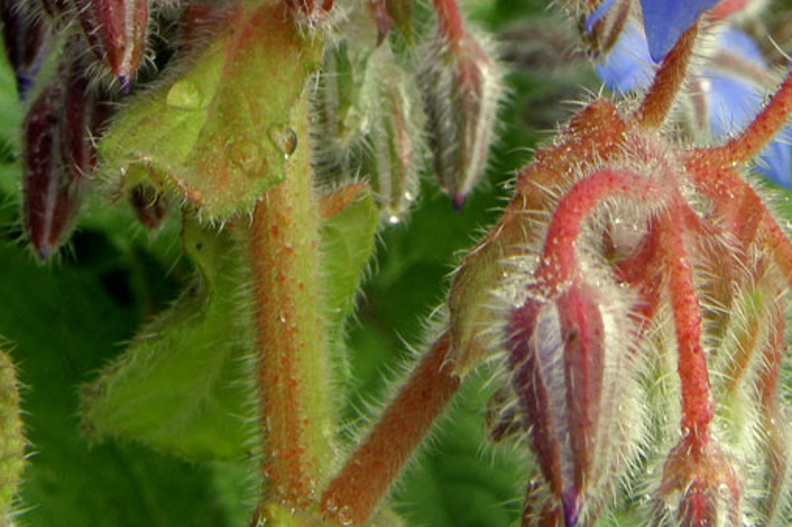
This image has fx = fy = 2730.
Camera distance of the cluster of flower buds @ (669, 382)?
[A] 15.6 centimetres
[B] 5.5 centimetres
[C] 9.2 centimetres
A
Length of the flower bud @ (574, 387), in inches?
0.5 inches
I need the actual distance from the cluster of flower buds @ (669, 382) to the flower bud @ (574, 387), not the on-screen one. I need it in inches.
0.5 inches
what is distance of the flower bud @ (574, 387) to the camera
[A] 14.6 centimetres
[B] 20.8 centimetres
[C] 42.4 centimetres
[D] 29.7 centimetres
A
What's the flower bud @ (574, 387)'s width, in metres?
0.006 metres
